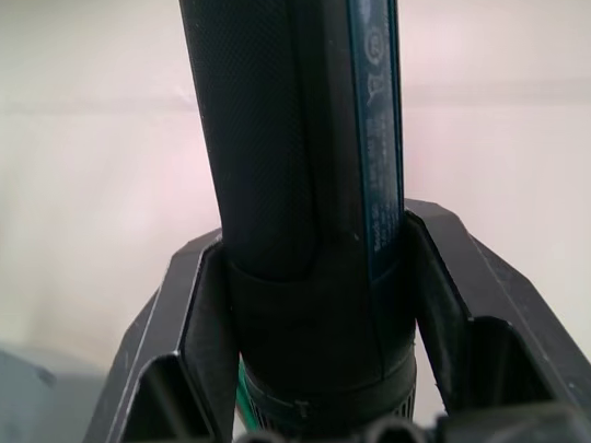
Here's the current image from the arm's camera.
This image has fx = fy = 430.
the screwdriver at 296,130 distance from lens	6.2 centimetres
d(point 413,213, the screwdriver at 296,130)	2.9 centimetres
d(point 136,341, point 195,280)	1.3 centimetres
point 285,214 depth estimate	6.7 centimetres
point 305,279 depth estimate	7.1 centimetres
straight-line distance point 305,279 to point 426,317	2.2 centimetres
